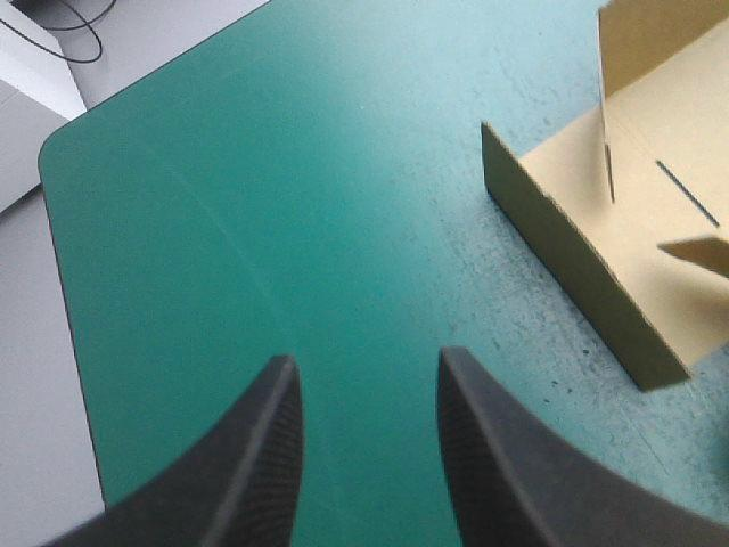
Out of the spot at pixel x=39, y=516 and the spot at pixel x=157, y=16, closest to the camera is the spot at pixel x=39, y=516.
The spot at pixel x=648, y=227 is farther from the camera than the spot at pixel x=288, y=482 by 29.1 centimetres.
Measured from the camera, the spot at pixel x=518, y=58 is 45.8 centimetres away.
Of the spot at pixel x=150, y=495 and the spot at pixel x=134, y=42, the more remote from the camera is the spot at pixel x=134, y=42.
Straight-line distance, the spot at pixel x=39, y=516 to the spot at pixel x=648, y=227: 154.5 centimetres.
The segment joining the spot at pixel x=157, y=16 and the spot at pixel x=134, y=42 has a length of 10.4 centimetres.
